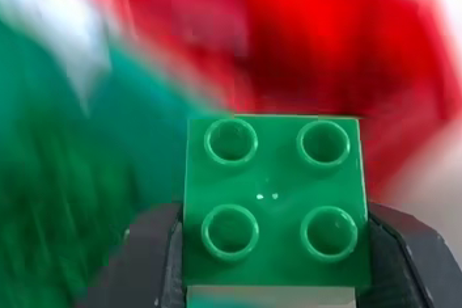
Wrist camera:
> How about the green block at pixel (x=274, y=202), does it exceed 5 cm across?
no
